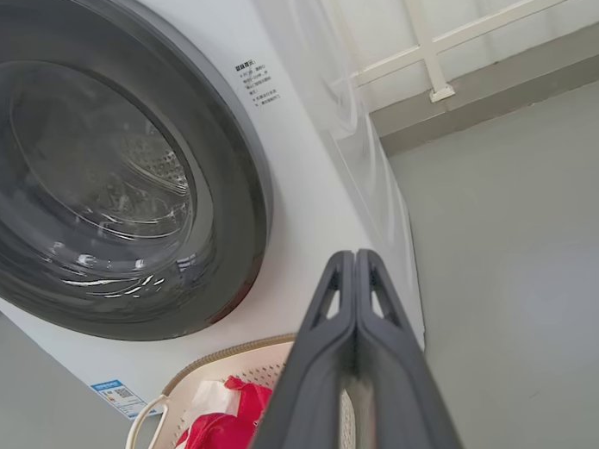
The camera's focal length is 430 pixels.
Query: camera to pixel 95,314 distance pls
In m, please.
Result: 0.597
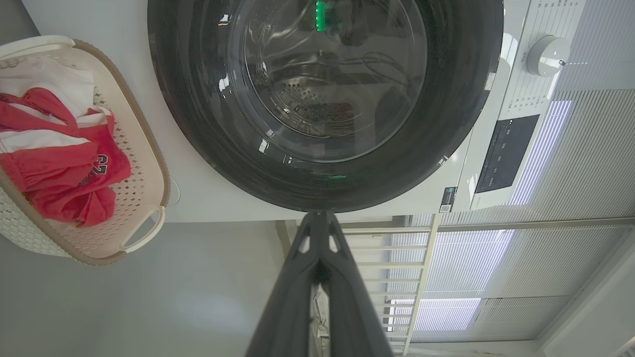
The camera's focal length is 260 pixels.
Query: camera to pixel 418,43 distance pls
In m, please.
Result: 0.352
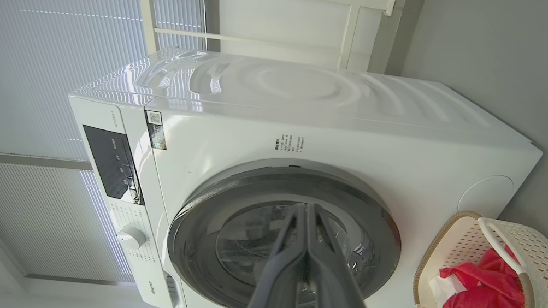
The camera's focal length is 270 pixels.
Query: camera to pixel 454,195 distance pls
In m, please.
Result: 0.452
